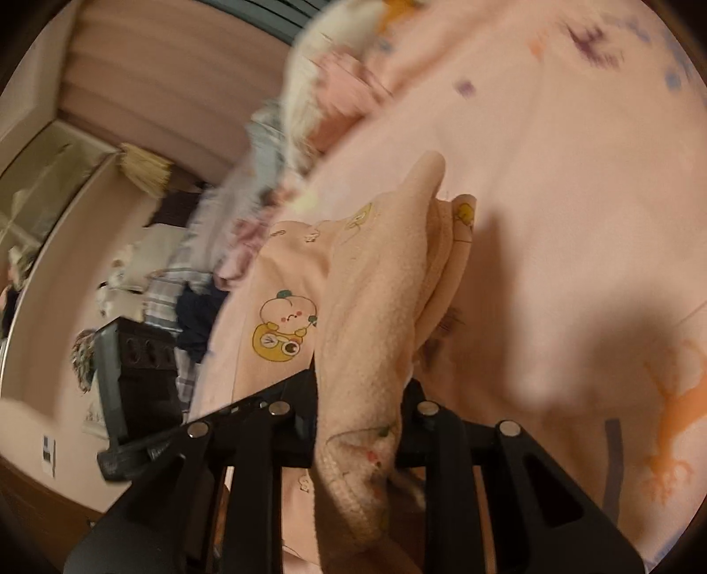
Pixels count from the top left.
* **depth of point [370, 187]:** 32.9 cm.
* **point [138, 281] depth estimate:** 107.0 cm.
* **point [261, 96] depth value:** 108.4 cm.
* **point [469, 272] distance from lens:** 17.2 cm.
